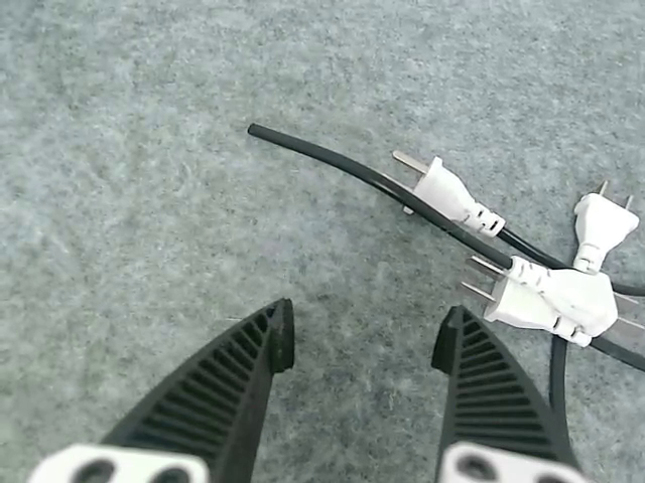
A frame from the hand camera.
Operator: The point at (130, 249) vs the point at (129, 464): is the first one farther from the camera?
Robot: Yep
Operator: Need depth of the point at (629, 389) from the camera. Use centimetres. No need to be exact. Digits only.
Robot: 18
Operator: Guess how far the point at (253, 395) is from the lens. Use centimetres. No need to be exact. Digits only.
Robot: 10
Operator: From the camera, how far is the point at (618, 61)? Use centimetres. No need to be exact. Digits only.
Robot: 26
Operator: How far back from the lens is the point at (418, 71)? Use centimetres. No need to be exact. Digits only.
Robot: 23
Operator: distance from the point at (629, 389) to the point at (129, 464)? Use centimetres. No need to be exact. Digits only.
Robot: 18
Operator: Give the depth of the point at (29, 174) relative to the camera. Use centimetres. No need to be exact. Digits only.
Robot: 18
